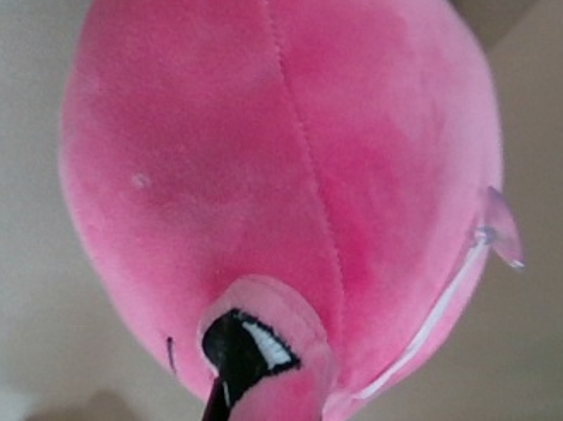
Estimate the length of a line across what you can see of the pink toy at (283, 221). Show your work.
True size ≈ 12.0 cm
Endpoints: (112, 298), (499, 125)
Size in pixels = √((499 - 112)² + (298 - 125)²) = 424 px
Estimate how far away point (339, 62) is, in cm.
16.8
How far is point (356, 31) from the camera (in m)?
0.173
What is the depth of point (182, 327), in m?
0.160
